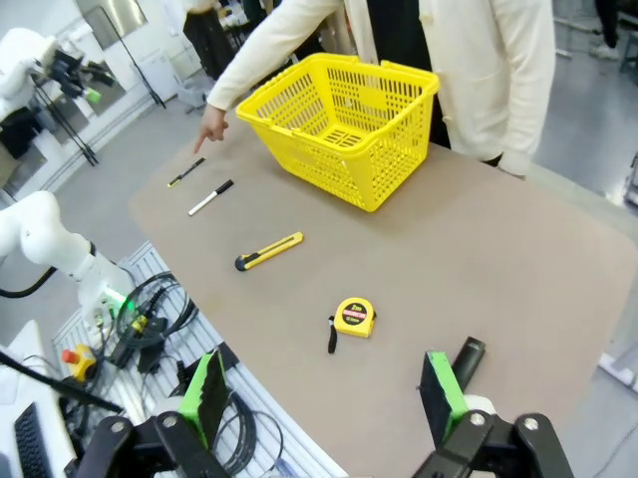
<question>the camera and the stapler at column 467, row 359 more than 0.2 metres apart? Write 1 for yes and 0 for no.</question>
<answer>1</answer>
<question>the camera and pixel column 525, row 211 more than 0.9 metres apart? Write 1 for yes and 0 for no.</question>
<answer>0</answer>
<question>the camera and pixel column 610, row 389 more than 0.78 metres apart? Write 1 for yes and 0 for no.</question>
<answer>1</answer>
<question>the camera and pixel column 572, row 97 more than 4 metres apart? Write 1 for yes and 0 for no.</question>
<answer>0</answer>
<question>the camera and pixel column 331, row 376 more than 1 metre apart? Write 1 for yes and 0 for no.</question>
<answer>0</answer>
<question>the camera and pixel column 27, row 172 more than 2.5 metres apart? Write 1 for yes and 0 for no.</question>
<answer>1</answer>
